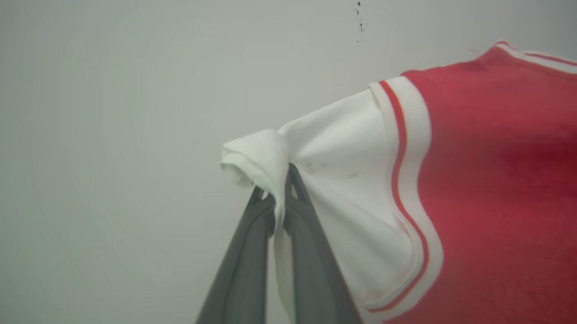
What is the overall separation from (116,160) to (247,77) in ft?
0.83

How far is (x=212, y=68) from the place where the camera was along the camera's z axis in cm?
36.7

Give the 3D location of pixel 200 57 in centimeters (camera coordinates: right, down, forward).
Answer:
(-14.2, -15.9, 36.2)

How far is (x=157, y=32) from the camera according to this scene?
348 mm

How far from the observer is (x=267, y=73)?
1.267ft

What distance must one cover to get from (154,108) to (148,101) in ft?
0.05

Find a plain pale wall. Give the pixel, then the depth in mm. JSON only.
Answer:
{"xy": [135, 113], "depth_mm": 356}

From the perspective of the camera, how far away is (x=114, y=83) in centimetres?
34.6

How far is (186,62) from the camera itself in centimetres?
36.0

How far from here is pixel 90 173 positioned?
345mm

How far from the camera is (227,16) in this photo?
0.36m

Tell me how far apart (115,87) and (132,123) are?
63 mm

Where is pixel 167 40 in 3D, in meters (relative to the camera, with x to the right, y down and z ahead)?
(-0.193, -0.183, 0.351)

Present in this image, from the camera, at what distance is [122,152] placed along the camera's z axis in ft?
1.17

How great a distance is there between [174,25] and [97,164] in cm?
25.5

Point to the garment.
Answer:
(496,179)
